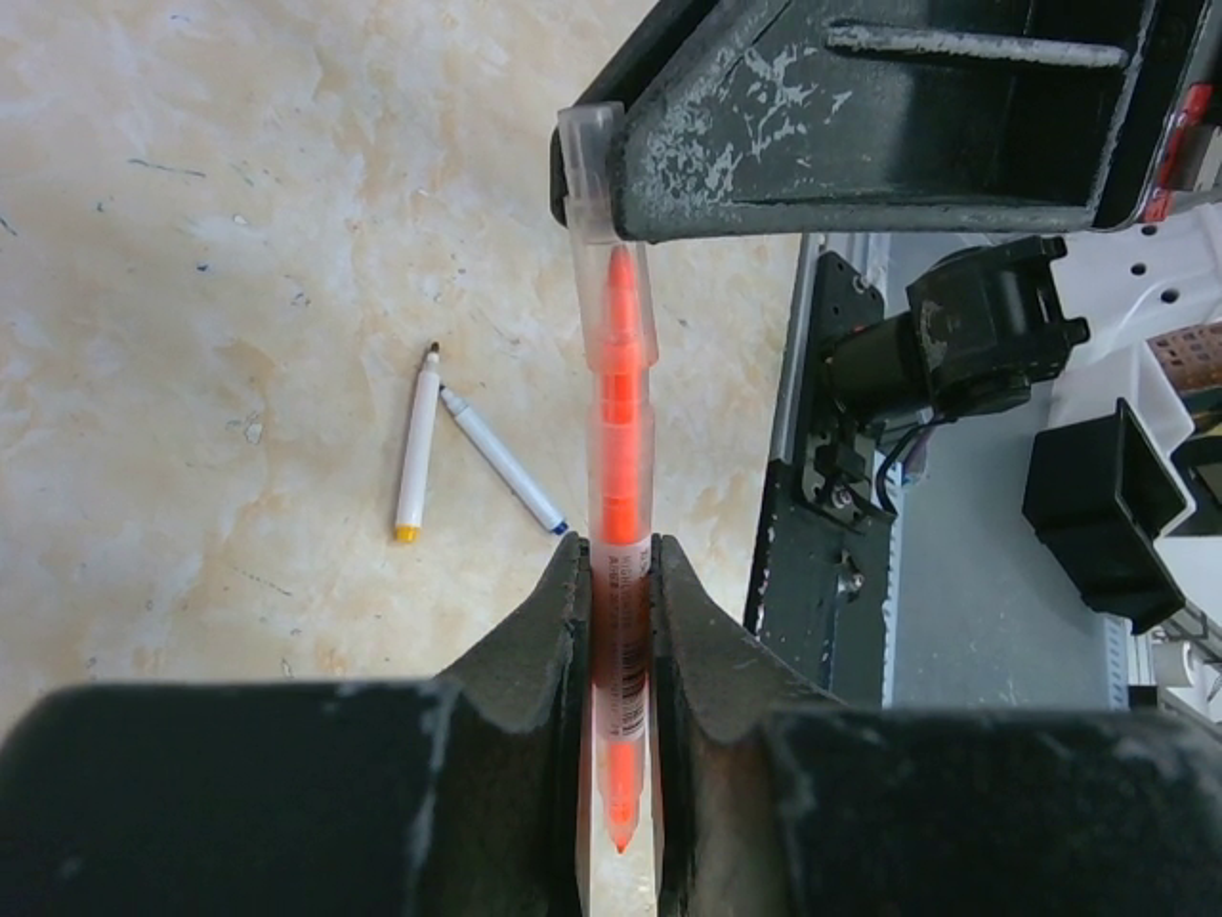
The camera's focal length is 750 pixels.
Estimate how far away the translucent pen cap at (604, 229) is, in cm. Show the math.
True size ≈ 3.0 cm
Edge pixels: (587, 106), (623, 354)
Size in the image = √((623 − 587)² + (354 − 106)²) = 251 px
Distance = focal length × true size ÷ size in the image = 750 × 3.0 ÷ 251 = 9.0 cm
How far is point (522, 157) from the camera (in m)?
0.382
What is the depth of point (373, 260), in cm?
31.7
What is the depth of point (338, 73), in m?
0.325
